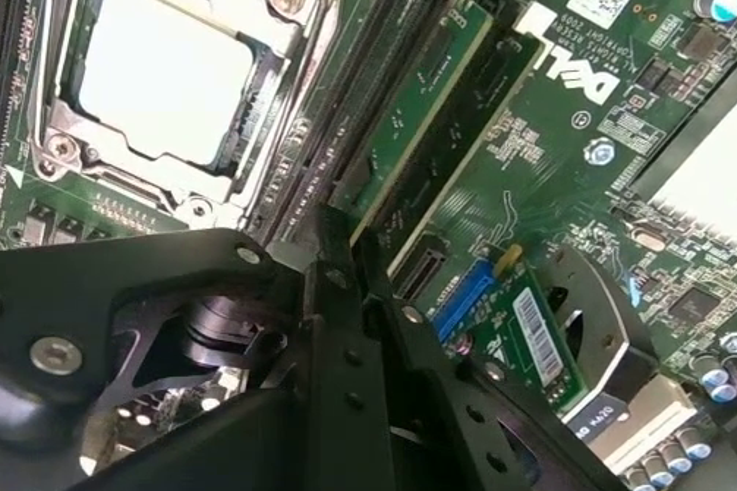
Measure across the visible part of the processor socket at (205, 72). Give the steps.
True span ~ 7.2 cm
Opposite edges: (59, 53), (310, 86)
Span in pixels = sqrt((310 - 59)**2 + (86 - 53)**2) = 253 px
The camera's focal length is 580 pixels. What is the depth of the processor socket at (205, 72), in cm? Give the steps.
Depth = focal length * true span / span in pixels = 580 * 7.2 / 253 = 16.5 cm
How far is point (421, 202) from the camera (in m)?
0.161
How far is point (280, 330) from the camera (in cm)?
11.9
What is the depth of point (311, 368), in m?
0.090
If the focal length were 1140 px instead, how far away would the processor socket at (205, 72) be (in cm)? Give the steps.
Depth = focal length * true span / span in pixels = 1140 * 7.2 / 253 = 32.4 cm
